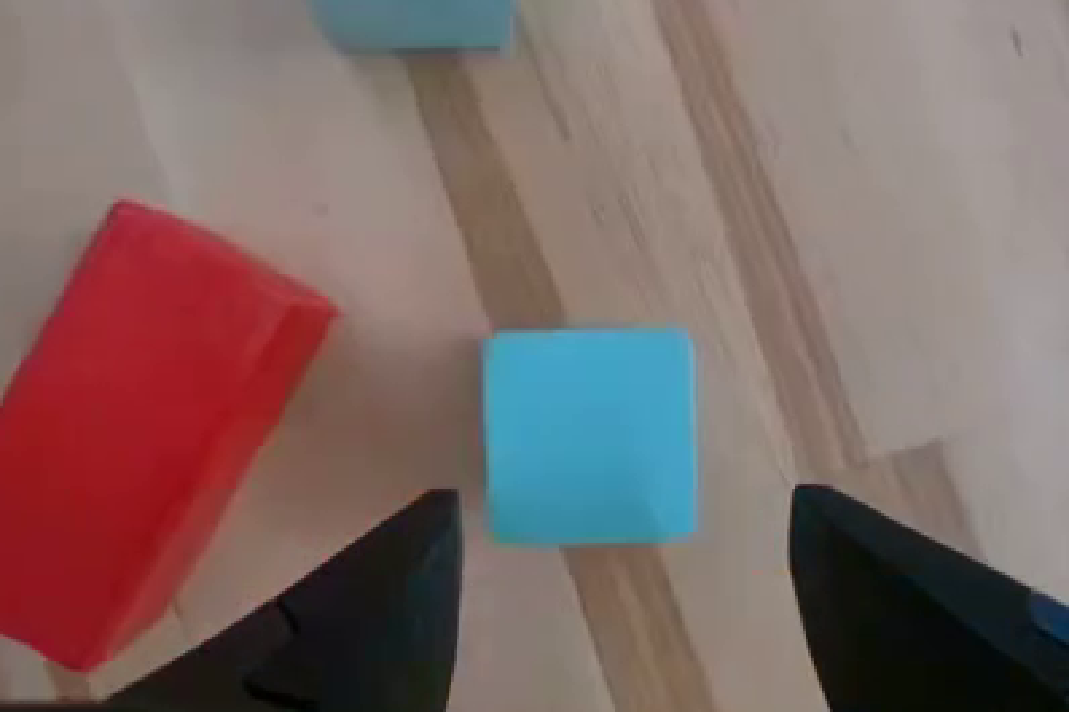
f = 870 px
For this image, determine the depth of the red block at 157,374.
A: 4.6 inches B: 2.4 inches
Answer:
A
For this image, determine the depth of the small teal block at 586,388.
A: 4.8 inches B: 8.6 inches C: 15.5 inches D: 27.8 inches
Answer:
A
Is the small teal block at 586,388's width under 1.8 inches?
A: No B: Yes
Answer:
B
